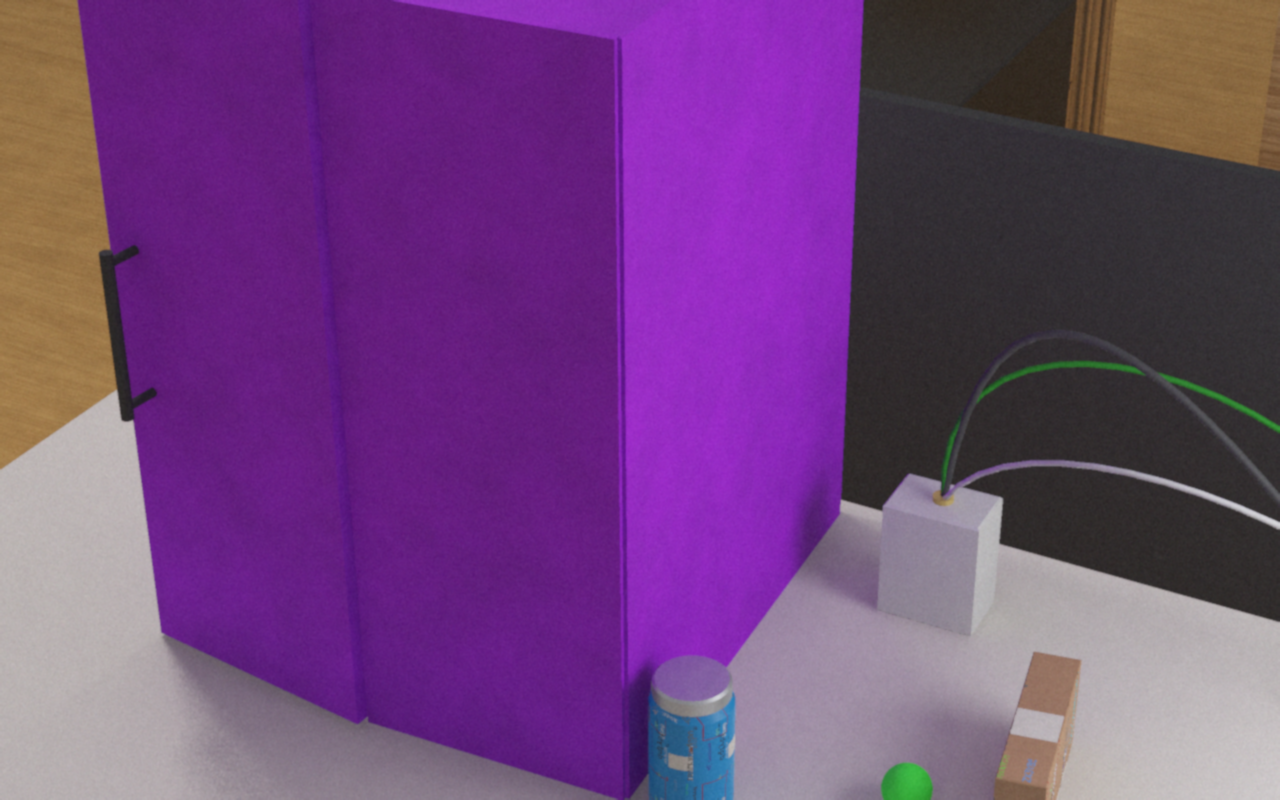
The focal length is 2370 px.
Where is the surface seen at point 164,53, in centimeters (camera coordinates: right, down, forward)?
(-34.4, -25.1, 171.7)

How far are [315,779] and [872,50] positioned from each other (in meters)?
1.582

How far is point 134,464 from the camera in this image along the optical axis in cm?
228.1

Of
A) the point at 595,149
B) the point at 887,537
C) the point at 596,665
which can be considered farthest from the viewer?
the point at 887,537

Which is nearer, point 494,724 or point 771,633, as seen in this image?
point 494,724

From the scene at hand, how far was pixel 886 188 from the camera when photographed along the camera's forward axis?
7.690 feet

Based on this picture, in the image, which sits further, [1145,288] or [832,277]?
[1145,288]

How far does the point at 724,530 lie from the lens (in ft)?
6.290

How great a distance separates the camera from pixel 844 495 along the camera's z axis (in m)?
2.543

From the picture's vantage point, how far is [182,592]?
78.52 inches

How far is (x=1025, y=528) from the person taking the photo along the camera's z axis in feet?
8.033

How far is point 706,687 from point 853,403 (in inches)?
29.76

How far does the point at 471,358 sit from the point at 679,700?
301 mm

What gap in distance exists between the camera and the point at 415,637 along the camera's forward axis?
6.121ft

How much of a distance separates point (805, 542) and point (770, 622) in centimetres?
10.1

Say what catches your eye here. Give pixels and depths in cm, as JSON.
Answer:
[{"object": "jar", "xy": [691, 730], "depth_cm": 177.2}]

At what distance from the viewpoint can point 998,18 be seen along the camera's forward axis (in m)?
3.237

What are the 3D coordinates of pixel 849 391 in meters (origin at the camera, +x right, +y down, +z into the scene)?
(0.219, -0.009, 2.478)
